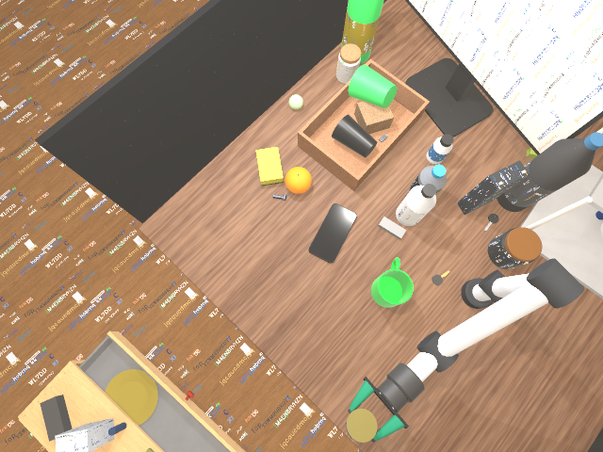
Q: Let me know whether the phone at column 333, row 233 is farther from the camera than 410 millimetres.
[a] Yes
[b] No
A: [a] Yes
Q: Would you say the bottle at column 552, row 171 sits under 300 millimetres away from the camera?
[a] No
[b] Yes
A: [a] No
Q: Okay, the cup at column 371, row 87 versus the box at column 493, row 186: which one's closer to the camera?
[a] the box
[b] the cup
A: [a] the box
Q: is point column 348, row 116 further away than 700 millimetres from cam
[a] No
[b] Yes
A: [b] Yes
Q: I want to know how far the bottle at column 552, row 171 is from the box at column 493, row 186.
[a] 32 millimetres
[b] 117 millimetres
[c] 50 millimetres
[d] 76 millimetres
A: [b] 117 millimetres
